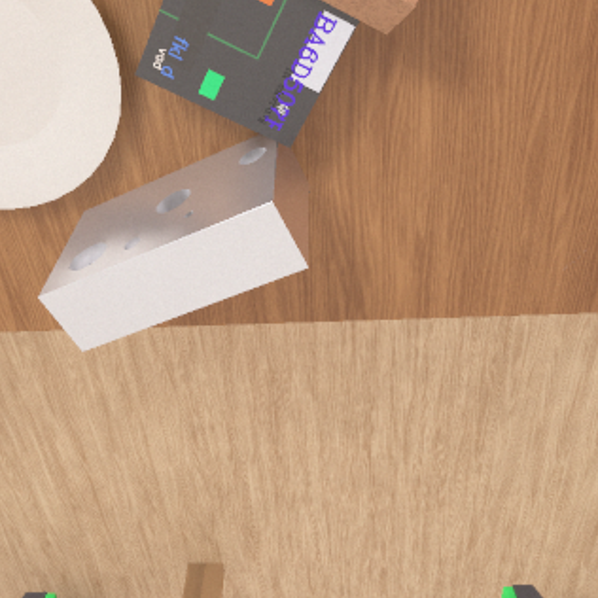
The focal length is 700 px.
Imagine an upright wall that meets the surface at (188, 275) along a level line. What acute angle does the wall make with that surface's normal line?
approx. 0 degrees
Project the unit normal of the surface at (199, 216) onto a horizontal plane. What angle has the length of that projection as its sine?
approx. 90 degrees
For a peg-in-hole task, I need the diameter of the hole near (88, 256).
approx. 3.1 centimetres
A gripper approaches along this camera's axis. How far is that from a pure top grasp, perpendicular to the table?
approx. 37 degrees
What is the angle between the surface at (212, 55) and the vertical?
approx. 90 degrees
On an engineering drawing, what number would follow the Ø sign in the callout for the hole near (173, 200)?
approx. 2.9 centimetres
